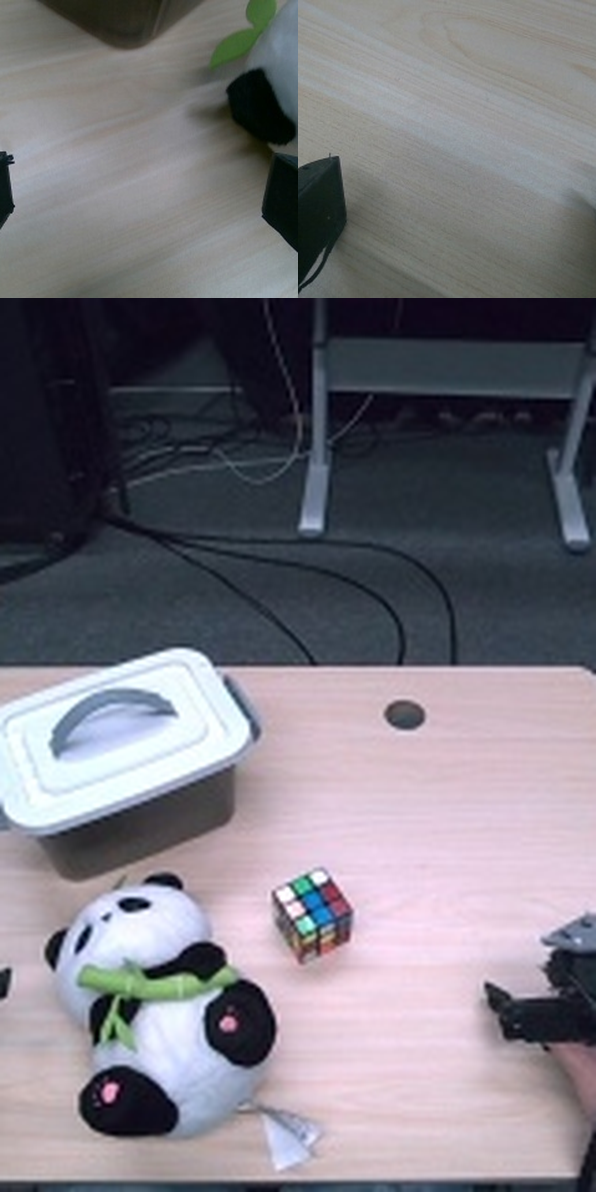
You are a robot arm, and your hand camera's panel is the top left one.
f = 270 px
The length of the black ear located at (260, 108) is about 37 mm.
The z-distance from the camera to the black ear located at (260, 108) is 128 mm.
